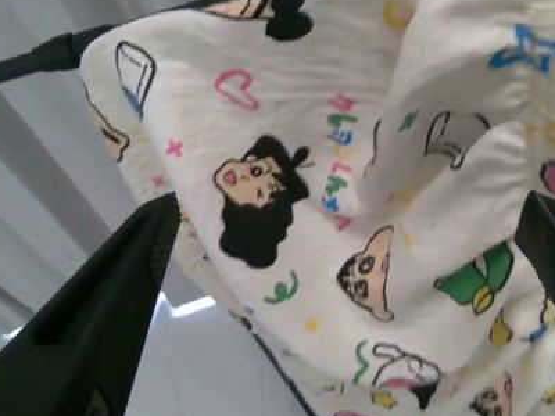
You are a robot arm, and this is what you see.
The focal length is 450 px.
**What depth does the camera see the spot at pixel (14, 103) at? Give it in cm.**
Approx. 106cm.

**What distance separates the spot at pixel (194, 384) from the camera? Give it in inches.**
Approx. 55in.

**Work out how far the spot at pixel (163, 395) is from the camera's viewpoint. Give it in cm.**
Approx. 141cm.

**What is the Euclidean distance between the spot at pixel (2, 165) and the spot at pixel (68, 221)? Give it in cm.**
Approx. 23cm.

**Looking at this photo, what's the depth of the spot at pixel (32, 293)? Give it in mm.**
Approx. 1475mm.

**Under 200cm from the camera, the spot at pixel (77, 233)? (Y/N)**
Y.

